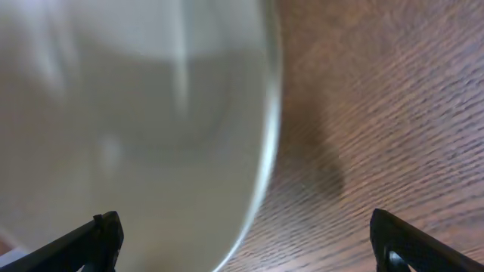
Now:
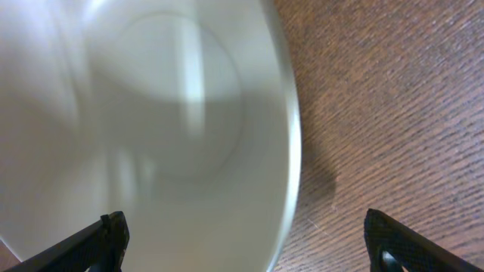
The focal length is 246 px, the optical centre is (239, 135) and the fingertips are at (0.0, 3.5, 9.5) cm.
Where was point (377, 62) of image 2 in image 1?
[375, 3]
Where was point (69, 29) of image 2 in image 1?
out of view
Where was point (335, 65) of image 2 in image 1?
[329, 9]
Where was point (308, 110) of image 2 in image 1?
[298, 65]
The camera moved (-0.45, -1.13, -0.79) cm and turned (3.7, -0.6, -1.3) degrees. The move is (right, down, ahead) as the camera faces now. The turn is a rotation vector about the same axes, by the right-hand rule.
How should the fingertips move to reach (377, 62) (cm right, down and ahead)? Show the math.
Match in image 1: (375, 3)
Lens distortion: small
With the camera's turn undone = (375, 3) rotated by (-3.7, 0.6, 1.3) degrees = (377, 25)
Shift in y = 25 - 62 = -37 px
Pixels from centre = 25 - 135 = -110 px
Depth = (focal length * move down - pixels from centre * move ahead) / shift = (246 * (-1.13) - (-110) * (-0.79)) / (-37) = (-277.98 - 86.9) / (-37) = -364.88 / (-37) = 9.9 cm
Right of the camera = (x - centre x) * depth / focal length = (377 - 239) * 9.9 / 246 = 5.6 cm
Down from the camera = (y - centre y) * depth / focal length = (62 - 135) * 9.9 / 246 = -2.9 cm
From the fingertips = (right, down, depth) - fingertips = (5.6, -2.9, 9.9) - (0.0, 3.5, 9.5) = (5.6, -6.4, 0.4) cm
If I closed now, would that point be between the fingertips? no
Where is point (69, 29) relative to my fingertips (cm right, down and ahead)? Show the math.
Match in image 1: out of view, so can't triangulate
Depth ≈ 14.4 cm
Right of the camera ≈ -10.1 cm
Down from the camera ≈ -6.3 cm
From the fingertips = (right, down, depth) - fingertips = (-10.1, -6.3, 14.4) - (0.0, 3.5, 9.5) = (-10.1, -9.8, 4.9) cm
If I closed now, would that point be between the fingertips? no
